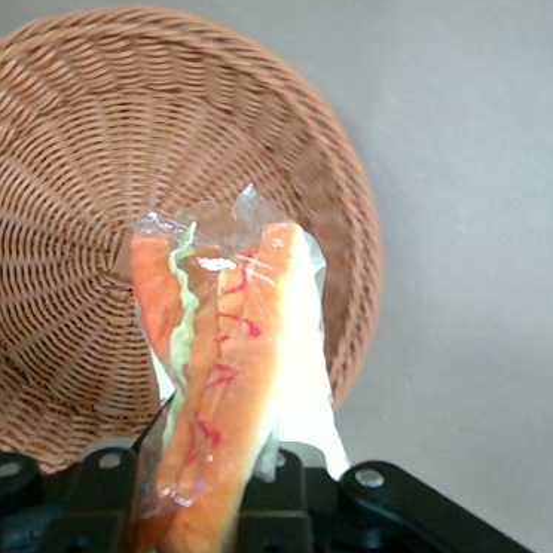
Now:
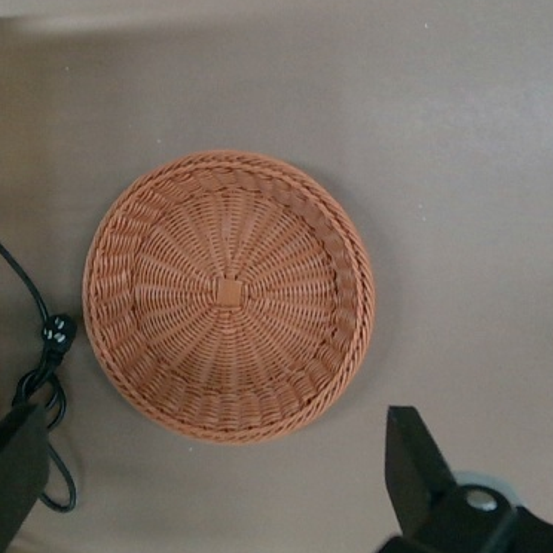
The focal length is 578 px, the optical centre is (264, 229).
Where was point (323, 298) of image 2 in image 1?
hidden
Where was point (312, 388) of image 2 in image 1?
hidden
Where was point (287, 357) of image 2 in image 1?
hidden
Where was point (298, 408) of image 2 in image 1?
hidden
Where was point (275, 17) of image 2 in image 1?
out of view
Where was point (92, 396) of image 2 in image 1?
out of view
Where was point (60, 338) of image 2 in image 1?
out of view
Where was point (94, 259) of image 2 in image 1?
out of view
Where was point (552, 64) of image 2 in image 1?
out of view
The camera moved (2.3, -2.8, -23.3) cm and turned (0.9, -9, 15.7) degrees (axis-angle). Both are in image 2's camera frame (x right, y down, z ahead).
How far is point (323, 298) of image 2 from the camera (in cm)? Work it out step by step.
In image 1: hidden, so can't triangulate
Estimated depth ≈ 59.8 cm
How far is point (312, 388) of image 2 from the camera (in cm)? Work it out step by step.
In image 1: hidden, so can't triangulate
Estimated depth ≈ 58.2 cm
